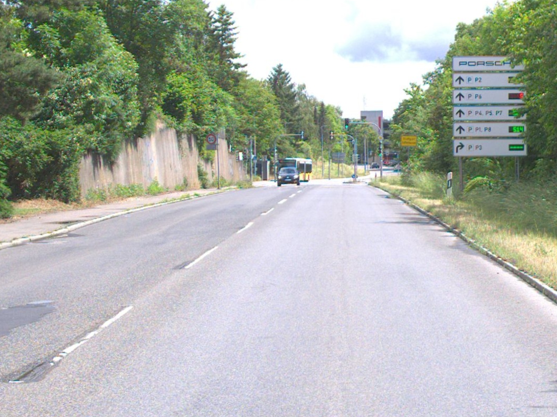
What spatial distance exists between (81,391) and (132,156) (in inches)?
2256

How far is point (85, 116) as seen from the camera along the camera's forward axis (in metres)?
57.1

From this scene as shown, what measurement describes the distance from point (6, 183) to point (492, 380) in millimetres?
34107

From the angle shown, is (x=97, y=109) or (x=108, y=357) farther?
(x=97, y=109)

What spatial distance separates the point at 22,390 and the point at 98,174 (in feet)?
162

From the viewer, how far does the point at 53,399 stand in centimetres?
1139

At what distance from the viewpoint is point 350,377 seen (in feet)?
41.3

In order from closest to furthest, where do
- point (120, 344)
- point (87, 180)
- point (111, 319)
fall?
point (120, 344) → point (111, 319) → point (87, 180)

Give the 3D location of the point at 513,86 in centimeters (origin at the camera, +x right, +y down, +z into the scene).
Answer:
(791, -409, 6049)

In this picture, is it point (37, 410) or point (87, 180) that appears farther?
point (87, 180)

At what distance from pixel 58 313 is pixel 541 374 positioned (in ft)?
20.8

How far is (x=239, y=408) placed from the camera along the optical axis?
36.2 feet

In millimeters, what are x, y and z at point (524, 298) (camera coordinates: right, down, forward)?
(2652, 960, 19420)

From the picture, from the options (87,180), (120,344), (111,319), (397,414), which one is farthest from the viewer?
(87,180)

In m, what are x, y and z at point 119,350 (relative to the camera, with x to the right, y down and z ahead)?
(-1.24, 1.10, 14.19)

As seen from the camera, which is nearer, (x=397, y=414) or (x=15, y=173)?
(x=397, y=414)

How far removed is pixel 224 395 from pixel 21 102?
35.6 meters

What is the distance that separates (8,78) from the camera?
4477cm

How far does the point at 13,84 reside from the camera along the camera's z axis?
4677 cm

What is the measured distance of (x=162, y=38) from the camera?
76.3 m

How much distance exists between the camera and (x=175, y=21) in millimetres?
76924

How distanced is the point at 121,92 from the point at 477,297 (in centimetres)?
4279

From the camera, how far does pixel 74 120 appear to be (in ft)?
188
